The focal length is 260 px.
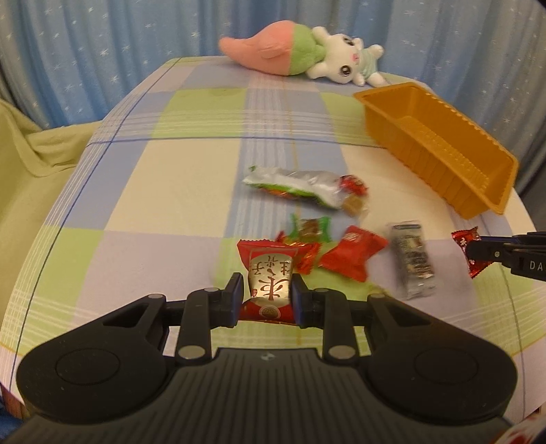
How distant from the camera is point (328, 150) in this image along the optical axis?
0.36 metres

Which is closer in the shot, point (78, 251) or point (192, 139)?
point (78, 251)

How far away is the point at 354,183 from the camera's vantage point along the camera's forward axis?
29.9 cm

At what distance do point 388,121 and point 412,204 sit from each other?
0.12 meters

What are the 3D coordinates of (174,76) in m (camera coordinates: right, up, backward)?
(-0.236, 0.348, -0.515)

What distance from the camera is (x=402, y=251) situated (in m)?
0.24

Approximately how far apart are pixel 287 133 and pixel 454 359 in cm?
37.2

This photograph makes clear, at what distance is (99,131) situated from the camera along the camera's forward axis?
1.236 ft

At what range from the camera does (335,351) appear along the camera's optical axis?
0.202ft

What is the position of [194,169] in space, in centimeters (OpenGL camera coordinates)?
(-10.2, 6.8, -32.1)

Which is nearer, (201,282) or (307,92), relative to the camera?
(201,282)

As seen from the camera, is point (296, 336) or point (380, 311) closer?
point (380, 311)

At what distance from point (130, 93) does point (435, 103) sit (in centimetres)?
64.5

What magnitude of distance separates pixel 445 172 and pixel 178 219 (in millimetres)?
339

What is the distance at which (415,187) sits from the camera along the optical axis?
32.5cm

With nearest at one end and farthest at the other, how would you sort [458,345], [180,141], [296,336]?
[458,345] < [296,336] < [180,141]

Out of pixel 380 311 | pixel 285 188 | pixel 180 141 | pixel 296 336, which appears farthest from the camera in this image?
pixel 180 141

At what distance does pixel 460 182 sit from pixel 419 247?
0.12 meters

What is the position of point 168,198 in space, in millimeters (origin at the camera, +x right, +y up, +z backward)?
(-125, 27, -290)

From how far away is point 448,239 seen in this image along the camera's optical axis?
27.3 centimetres

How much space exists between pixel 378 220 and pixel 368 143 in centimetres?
15.6

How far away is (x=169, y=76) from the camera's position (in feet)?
1.69

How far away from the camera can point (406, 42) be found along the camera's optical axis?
57.1 cm
